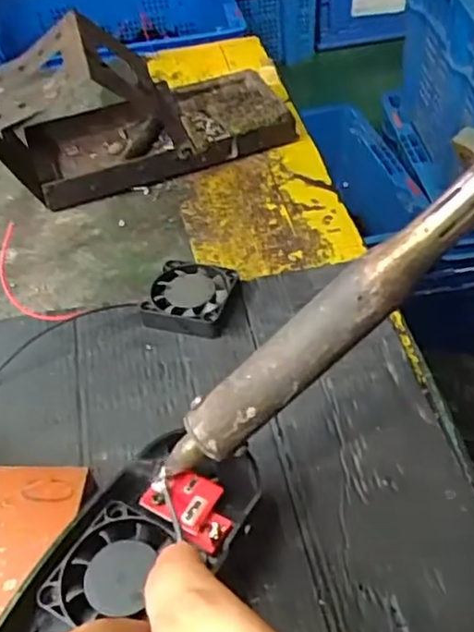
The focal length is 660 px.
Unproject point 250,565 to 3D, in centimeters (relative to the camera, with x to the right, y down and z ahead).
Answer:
(0.5, 9.1, 23.4)

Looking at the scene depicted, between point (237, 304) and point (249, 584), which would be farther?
point (237, 304)

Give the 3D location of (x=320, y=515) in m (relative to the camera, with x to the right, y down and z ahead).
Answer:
(0.032, 0.076, 0.247)

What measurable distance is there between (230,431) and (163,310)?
120 millimetres

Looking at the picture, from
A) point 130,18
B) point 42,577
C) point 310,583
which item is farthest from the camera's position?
point 130,18

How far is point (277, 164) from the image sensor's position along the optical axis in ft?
1.352

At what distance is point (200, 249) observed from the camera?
367 mm

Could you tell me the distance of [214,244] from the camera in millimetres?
368

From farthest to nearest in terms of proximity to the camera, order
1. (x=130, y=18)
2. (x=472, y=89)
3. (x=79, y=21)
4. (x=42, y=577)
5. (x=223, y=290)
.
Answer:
(x=130, y=18)
(x=472, y=89)
(x=79, y=21)
(x=223, y=290)
(x=42, y=577)

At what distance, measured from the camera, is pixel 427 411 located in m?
0.276

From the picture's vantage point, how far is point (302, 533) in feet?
0.795

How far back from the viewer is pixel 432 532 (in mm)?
235

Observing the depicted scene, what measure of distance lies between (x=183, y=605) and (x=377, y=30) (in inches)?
82.07

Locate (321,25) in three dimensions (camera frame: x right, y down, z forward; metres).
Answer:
(0.245, -0.841, 1.961)

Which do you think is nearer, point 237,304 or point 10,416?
point 10,416

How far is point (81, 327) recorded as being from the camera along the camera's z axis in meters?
0.323

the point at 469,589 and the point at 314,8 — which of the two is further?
the point at 314,8

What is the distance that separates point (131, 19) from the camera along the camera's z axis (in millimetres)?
1756

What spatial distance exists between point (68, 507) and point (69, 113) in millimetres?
287

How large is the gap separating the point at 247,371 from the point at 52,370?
0.131 m

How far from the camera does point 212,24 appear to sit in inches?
69.53

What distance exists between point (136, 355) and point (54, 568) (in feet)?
0.404

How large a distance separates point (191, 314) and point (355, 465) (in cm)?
10.7
